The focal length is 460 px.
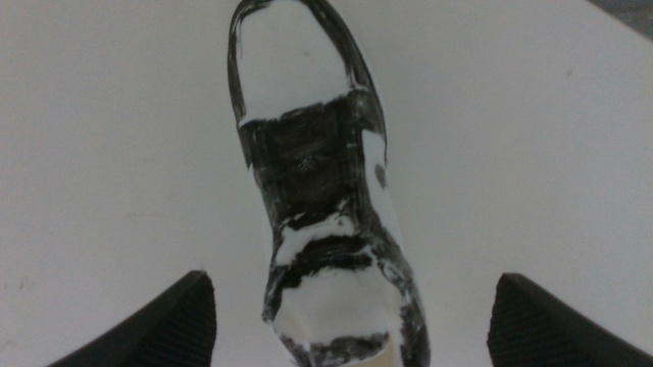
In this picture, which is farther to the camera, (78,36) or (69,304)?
(69,304)

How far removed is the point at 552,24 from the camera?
18.7cm

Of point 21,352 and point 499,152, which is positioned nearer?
point 499,152

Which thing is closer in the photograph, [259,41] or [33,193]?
[259,41]

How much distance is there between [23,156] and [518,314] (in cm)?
21.9

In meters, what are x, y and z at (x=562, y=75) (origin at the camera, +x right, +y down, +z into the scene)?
(0.096, -0.043, 0.189)

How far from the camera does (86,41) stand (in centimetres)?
20.4

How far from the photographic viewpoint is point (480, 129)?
195mm

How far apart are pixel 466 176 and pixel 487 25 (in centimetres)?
6.2

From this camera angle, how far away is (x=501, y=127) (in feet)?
0.637

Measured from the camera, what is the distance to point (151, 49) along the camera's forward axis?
0.202m

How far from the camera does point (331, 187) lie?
0.511ft

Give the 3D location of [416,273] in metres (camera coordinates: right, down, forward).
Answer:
(0.040, 0.041, 0.206)

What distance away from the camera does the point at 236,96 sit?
177mm

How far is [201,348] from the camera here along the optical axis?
109 millimetres

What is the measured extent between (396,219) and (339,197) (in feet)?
0.190

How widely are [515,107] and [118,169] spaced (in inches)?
6.95

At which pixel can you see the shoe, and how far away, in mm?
(321, 194), 155 mm
